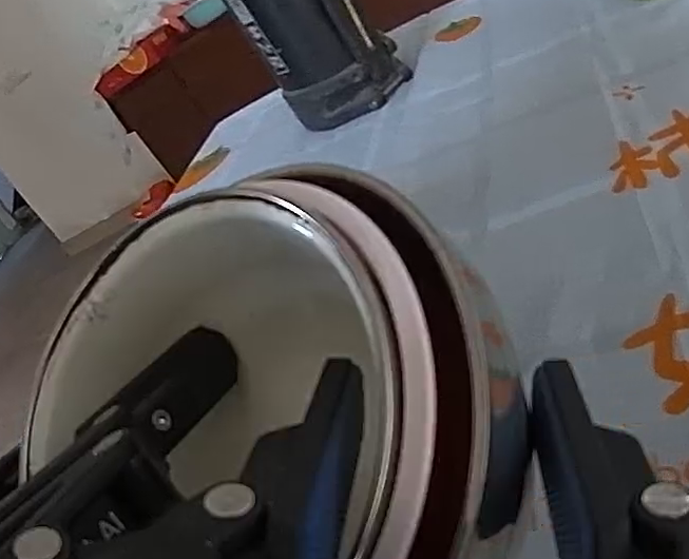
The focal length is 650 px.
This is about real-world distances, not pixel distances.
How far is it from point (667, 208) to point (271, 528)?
266 millimetres

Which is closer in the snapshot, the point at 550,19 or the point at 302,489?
the point at 302,489

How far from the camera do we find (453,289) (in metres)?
0.106

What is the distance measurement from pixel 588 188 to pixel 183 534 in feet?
0.990

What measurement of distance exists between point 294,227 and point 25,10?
3.597 m

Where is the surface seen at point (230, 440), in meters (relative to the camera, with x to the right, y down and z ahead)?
(-0.031, 0.043, 0.169)

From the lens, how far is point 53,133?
3.497 meters

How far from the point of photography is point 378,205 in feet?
0.402

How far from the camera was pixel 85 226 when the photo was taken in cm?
394.9

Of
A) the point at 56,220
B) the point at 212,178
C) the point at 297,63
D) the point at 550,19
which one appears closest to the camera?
the point at 550,19

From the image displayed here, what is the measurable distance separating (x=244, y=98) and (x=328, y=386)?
8.605 ft

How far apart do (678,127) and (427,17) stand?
45.9 centimetres

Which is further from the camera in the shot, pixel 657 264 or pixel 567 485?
pixel 657 264

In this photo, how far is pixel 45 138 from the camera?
354.2 cm

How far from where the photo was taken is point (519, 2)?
58.9cm

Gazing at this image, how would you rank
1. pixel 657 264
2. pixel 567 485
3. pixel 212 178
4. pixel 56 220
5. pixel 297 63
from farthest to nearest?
pixel 56 220
pixel 212 178
pixel 297 63
pixel 657 264
pixel 567 485

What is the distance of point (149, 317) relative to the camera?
0.164 m

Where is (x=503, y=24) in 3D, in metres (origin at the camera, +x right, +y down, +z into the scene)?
(0.146, -0.239, 0.561)

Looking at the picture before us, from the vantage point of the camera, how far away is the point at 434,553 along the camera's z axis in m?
0.088

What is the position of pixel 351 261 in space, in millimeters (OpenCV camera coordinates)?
(1, -3, 115)

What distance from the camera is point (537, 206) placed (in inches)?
13.34

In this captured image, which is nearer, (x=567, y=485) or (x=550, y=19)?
(x=567, y=485)

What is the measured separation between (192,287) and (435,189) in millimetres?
279
